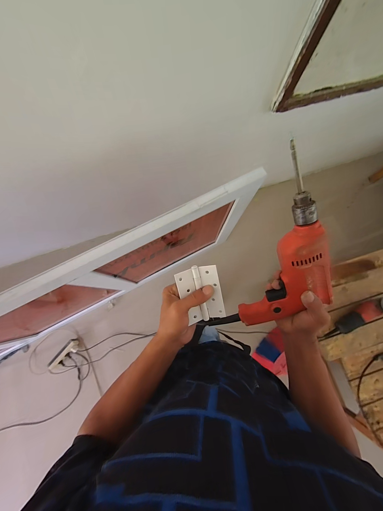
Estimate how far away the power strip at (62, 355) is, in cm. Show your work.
Edge pixels: (78, 339), (50, 371)
Actual span ≈ 25.8 cm
Apparent span = √((78 − 50)² + (371 − 339)²) = 43 px
Focal length ≈ 200 px
Distance from the camera = focal length × actual span ÷ apparent span = 200 × 25.8 ÷ 43 = 120.0 cm
